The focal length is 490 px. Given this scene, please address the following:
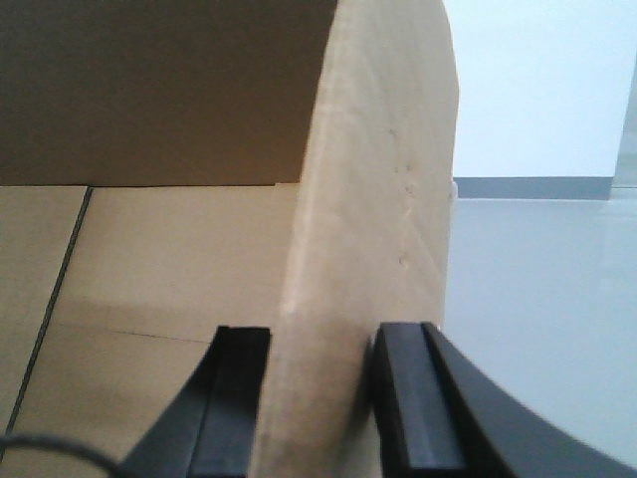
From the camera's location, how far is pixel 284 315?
0.086m

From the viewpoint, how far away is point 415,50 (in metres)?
0.159

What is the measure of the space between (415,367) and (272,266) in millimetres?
273

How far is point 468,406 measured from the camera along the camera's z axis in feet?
0.242

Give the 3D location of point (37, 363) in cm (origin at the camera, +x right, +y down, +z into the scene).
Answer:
(-21.5, 10.8, 38.1)

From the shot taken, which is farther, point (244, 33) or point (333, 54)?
point (244, 33)

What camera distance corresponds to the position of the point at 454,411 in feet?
0.256

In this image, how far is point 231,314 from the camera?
351 mm

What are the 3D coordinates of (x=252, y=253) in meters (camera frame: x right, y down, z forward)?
(-0.048, 0.023, 0.365)

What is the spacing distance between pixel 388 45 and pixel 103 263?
336 mm

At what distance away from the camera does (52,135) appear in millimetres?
344

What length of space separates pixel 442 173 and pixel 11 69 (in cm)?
22.9

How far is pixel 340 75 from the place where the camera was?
10.7cm

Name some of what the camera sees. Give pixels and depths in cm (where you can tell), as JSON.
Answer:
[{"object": "glossy pale floor", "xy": [537, 298]}, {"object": "box", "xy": [179, 249], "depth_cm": 38.2}]

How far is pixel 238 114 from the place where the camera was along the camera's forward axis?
0.290 meters

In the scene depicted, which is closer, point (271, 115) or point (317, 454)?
point (317, 454)

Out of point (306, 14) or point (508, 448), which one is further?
point (306, 14)

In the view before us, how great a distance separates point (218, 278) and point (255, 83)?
0.531 feet
